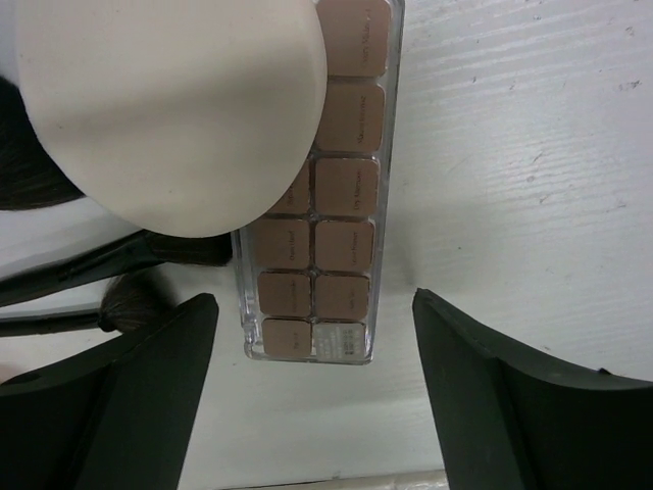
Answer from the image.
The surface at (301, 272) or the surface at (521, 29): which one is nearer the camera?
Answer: Should be the surface at (521, 29).
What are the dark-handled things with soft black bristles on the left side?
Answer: They are makeup brushes.
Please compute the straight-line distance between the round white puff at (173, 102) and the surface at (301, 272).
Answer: My estimate is 0.065 meters.
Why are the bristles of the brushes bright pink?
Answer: They aren't pink; the bristles are black.
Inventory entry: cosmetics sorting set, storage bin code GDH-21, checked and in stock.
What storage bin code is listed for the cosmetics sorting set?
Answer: GDH-21
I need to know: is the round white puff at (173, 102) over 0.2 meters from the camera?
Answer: No.
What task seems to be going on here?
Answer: A gripper seems to be reaching in to pick up or sort makeup items on a white surface.
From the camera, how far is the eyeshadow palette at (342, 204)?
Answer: About 0.126 meters.
